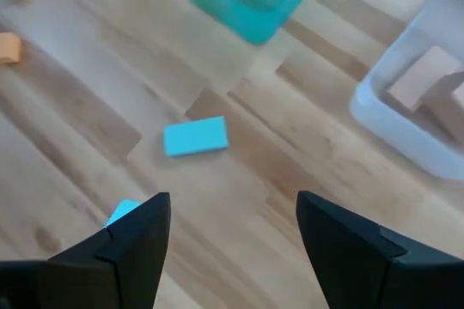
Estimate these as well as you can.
Please find the distance between the teal block at <196, 136> and the gripper's fingertips. Measure in cm.
17.1 cm.
